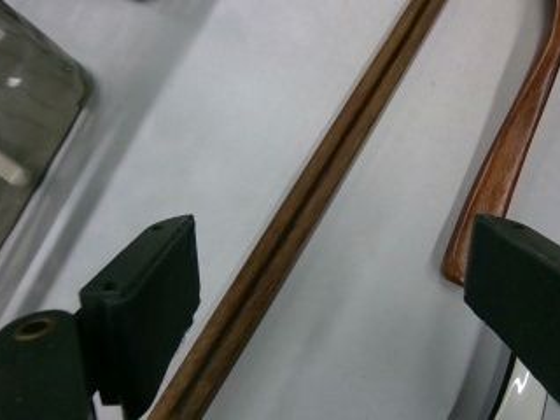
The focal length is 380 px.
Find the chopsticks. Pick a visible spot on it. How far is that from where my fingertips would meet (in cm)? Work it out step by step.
Where the fingertips would meet: pixel (334, 235), depth ~ 11.4 cm
Chopsticks: pixel (308, 202), depth ~ 14.4 cm
Forward = object depth - fingertip depth = 14.4 - 11.4 = 3.0 cm
Right of the fingertips ~ -0.7 cm
Down from the fingertips ~ -1.1 cm
Distance = sqrt(forward**2 + right**2 + down**2) = sqrt(3.0**2 + (-0.7)**2 + (-1.1)**2) = 3.3 cm
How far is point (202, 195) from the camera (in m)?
0.148
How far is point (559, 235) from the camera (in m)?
0.142
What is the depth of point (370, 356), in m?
0.140
